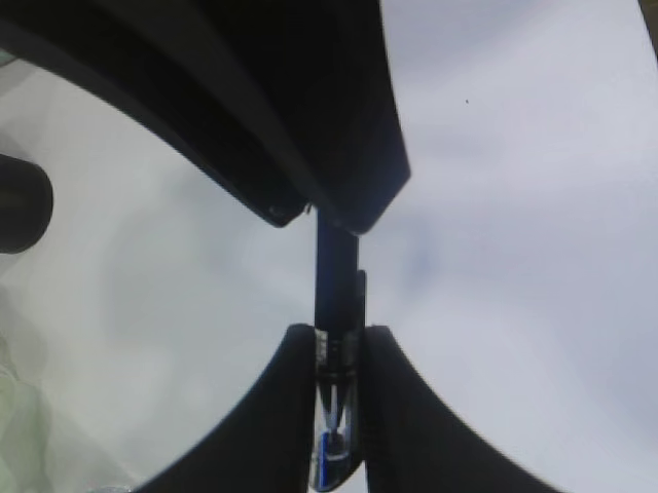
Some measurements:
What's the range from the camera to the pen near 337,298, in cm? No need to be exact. 11
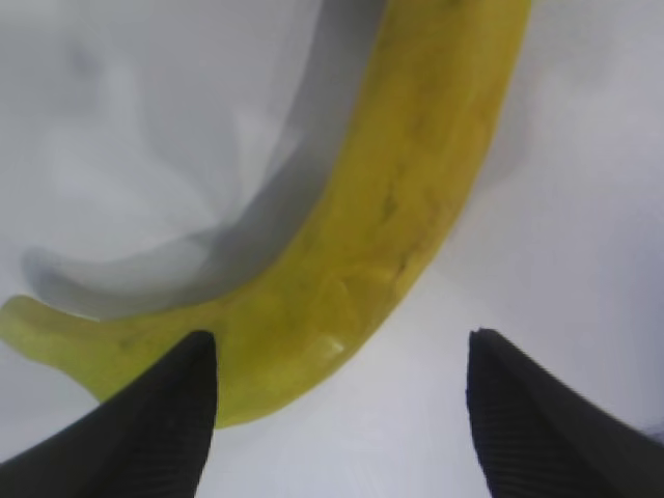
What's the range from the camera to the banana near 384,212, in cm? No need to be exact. 11
